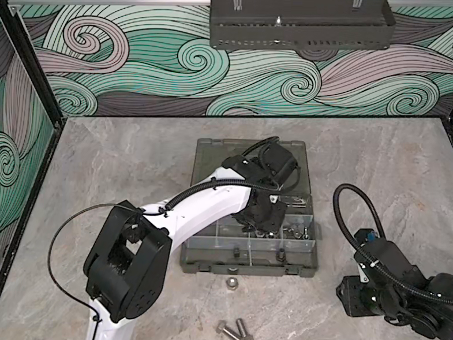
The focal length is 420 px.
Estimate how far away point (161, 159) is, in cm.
114.7
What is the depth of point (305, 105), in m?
1.244
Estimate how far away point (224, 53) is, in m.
1.118
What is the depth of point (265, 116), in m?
1.274
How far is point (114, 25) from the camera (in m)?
1.051
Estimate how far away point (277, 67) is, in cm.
113.7
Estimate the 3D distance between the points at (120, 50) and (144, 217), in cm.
70.1
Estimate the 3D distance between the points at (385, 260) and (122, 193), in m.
0.694
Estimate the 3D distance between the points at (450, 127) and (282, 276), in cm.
72.5
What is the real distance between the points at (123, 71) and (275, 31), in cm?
46.0
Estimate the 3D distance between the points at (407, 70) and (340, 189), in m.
0.595
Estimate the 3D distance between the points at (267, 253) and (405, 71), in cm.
64.1
